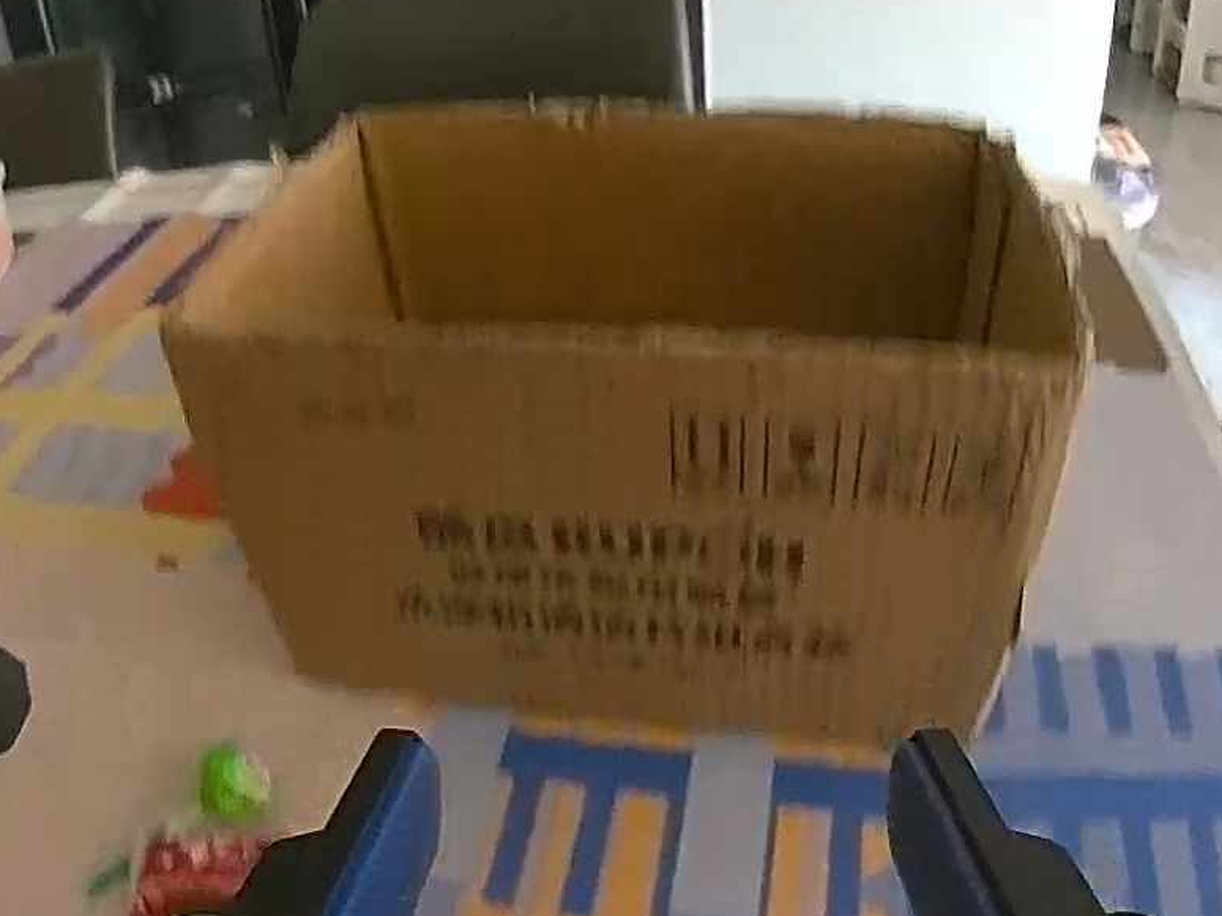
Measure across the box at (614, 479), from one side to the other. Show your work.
Physical size ≈ 20.3 cm
Opposite edges: (593, 718), (648, 108)
Apparent size = √((648 − 593)² + (718 − 108)²) = 612 px
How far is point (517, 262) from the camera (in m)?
0.36
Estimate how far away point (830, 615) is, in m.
0.25
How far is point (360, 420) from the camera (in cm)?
23.1
